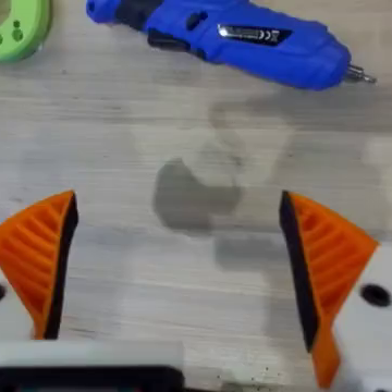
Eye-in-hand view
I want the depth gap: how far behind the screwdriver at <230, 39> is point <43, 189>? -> Just about 7.9 cm.
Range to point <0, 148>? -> It's about 36.5 cm away.
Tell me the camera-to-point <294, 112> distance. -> Roughly 32.9 cm.
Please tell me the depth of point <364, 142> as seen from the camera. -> Maybe 32.7 cm.
